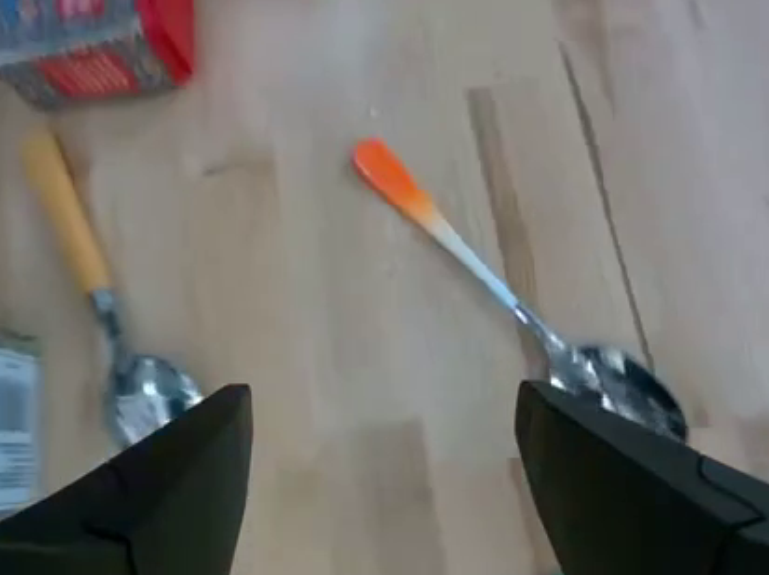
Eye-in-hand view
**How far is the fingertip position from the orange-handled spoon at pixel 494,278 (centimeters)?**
About 14.6 cm straight-line.

